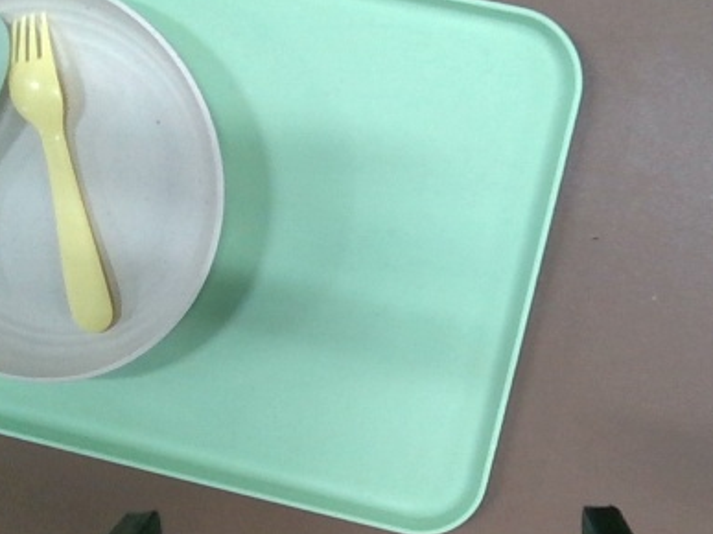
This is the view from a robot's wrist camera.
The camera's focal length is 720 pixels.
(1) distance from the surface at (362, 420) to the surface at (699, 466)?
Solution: 17.2 centimetres.
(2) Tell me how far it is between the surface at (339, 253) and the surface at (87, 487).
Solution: 19.6 centimetres.
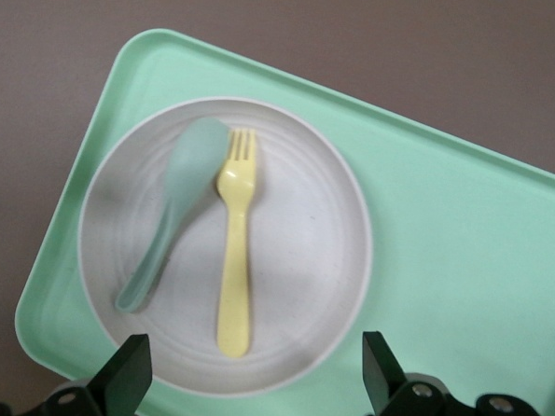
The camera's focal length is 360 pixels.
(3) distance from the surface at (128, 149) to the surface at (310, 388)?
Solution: 20.9 centimetres.
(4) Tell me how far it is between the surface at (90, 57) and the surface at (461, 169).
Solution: 29.2 centimetres.
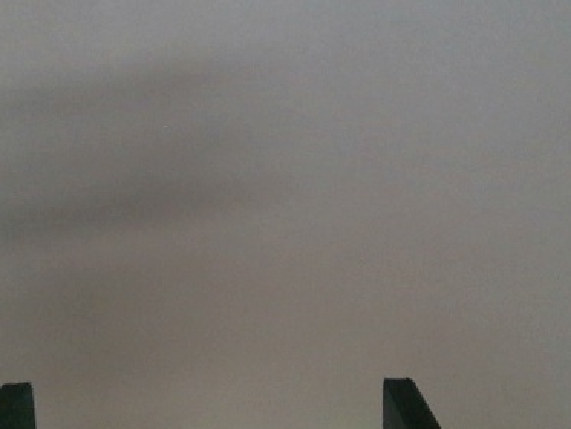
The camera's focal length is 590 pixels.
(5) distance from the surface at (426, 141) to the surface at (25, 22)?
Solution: 38.9 centimetres.
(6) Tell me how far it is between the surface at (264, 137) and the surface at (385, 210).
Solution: 14.3 centimetres.
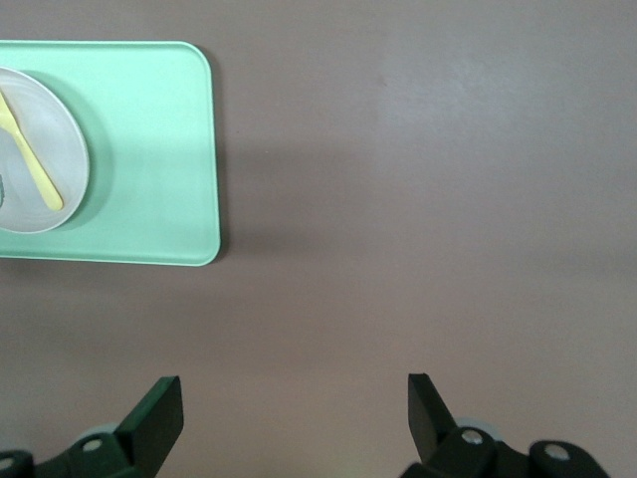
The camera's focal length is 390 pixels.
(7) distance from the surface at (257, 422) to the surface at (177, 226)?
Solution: 31.5 centimetres.
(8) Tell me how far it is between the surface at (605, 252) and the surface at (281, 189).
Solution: 39.9 centimetres.
